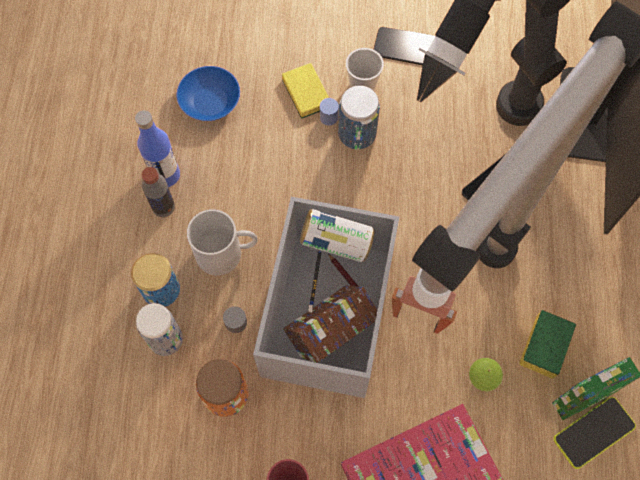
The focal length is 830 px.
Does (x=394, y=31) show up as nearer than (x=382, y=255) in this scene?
No

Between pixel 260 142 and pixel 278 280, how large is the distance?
377mm

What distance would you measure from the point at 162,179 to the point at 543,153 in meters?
0.788

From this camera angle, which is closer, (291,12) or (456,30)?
(456,30)

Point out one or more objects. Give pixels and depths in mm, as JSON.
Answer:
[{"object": "sponge", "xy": [305, 89], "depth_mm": 1763}]

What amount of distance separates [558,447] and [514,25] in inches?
36.33

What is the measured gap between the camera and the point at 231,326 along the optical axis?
5.116 feet

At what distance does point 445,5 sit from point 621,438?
3.273 ft

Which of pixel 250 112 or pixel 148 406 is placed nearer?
pixel 148 406

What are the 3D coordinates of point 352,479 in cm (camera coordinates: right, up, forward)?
(5.7, -42.1, 145.8)

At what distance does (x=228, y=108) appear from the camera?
1.761 metres

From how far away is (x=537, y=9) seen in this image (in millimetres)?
1339

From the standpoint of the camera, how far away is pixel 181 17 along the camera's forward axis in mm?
1862

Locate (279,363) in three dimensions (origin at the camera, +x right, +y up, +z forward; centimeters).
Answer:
(-6.9, -21.1, 142.1)

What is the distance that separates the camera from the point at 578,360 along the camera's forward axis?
156.9 cm

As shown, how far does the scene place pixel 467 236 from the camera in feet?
3.422

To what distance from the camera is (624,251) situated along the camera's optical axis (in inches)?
65.00

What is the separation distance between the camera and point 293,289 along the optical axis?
162.0cm
